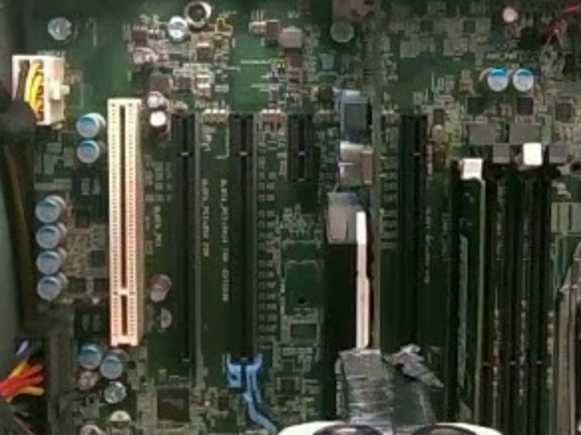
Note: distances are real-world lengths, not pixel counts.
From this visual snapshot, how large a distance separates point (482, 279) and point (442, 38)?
0.09m

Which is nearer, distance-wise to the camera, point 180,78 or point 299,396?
point 180,78

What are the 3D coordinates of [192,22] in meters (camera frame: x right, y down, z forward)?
(-0.035, -0.070, 0.277)

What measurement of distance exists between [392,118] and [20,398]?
15.7 cm

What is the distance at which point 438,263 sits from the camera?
0.29 m

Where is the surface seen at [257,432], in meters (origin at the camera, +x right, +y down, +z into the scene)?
(-0.011, 0.079, 0.300)

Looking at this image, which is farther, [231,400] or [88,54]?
[231,400]

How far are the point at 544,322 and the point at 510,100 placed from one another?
84mm

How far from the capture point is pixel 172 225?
0.943ft

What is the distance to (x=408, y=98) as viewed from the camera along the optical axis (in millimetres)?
283

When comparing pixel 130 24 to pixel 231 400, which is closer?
pixel 130 24

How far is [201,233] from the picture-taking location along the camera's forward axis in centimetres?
28.9

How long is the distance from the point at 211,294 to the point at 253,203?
0.04m

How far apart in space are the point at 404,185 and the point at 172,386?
11.3cm

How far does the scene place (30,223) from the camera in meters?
0.29

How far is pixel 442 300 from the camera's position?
291mm

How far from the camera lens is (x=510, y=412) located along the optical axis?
29.8cm

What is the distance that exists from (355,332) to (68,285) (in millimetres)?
125

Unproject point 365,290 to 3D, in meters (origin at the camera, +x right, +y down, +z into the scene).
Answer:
(0.020, 0.019, 0.213)

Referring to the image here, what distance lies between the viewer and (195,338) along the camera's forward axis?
0.965 ft

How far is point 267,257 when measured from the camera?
0.957ft
